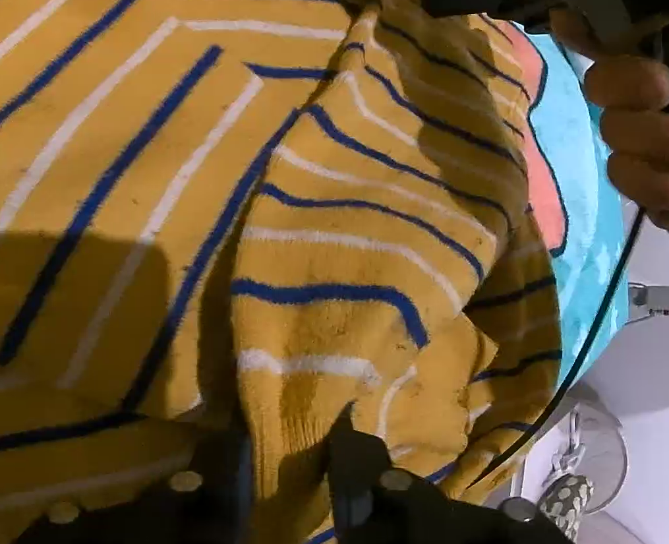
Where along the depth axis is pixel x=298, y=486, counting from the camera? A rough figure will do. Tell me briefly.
The distance between the lens and pixel x=298, y=486 is 10 centimeters.
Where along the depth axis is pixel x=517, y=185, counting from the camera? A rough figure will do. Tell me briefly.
The distance between the lens and pixel x=517, y=185 is 19 centimeters.
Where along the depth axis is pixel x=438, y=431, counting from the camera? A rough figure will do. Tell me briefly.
The distance between the lens and pixel x=438, y=431 is 17 centimeters.
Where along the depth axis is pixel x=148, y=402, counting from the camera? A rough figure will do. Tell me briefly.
The distance between the lens and pixel x=148, y=402 is 10 centimeters.
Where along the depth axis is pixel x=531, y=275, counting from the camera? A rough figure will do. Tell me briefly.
The distance between the lens and pixel x=531, y=275 is 21 centimeters.
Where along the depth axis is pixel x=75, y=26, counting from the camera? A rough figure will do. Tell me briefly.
The distance between the lens and pixel x=75, y=26 is 10 centimeters.
